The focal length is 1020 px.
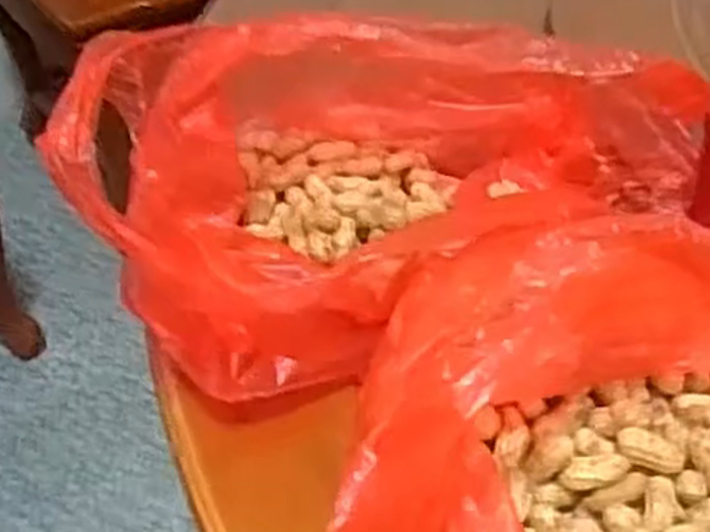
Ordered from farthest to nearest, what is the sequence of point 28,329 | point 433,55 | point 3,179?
point 3,179 > point 28,329 > point 433,55

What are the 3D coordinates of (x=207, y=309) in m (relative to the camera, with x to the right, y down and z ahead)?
(-0.070, 0.021, 0.485)

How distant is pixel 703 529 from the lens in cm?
37.0

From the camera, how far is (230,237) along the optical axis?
51.1 centimetres

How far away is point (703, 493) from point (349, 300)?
20.1cm

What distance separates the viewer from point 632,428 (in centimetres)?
38.0

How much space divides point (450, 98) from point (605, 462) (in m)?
0.274

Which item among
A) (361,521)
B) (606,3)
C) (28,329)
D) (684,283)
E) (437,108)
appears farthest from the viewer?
(28,329)

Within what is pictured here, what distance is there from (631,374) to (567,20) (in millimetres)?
344

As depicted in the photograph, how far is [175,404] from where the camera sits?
49.9 centimetres

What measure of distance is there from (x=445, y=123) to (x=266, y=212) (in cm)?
11.6

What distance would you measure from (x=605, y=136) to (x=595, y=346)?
0.674 ft

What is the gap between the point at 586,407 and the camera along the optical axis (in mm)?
392

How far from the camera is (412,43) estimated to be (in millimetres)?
499

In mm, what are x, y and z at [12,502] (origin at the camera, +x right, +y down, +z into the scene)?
(-452, 313, 1358)

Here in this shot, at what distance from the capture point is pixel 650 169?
0.535 m

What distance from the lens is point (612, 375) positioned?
396 millimetres

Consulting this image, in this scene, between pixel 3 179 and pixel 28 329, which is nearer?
pixel 28 329

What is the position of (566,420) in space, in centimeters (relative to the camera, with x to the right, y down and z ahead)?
(8.2, 6.0, 39.0)

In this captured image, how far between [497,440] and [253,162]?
0.284 metres

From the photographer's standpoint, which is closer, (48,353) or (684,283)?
(684,283)

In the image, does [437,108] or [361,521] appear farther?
[437,108]
